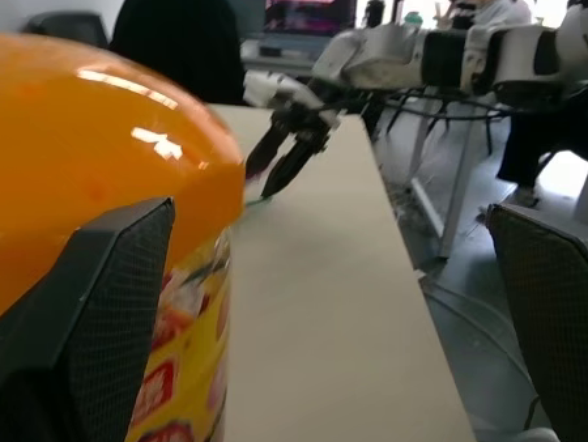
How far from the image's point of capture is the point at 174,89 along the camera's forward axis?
0.158 meters

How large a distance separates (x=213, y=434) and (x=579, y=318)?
6.70 inches

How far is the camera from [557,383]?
3.09 inches

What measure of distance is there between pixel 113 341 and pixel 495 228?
0.073 meters

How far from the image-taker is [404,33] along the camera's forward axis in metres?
0.489

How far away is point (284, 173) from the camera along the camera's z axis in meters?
0.557

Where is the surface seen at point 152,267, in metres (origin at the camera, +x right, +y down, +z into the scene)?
(-0.024, 0.008, 0.090)

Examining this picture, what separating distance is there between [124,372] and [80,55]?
10.4 centimetres

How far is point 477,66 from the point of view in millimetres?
458

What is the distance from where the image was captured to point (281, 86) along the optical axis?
523 millimetres

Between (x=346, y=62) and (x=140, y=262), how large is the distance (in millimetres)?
473

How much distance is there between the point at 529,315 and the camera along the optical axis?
8.7 centimetres

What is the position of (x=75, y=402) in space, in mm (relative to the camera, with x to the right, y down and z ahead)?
(-26, 21, 62)

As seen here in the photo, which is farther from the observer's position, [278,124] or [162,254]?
[278,124]

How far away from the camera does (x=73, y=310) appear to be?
62 mm

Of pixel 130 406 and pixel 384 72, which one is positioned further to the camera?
pixel 384 72

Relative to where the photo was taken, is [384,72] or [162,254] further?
[384,72]

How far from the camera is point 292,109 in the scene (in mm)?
520

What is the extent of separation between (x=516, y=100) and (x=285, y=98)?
8.68 inches

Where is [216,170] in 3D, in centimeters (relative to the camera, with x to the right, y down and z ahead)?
(-2.2, -1.4, 14.6)
